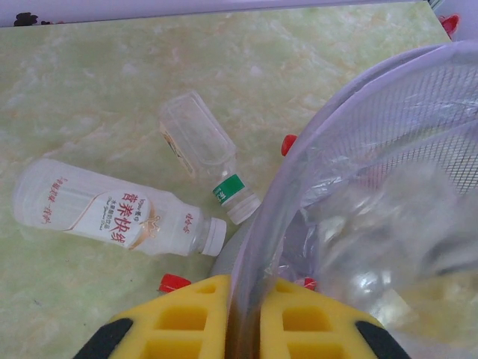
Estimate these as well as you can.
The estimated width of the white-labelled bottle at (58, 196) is 60 mm.
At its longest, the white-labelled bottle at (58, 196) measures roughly 201 mm.
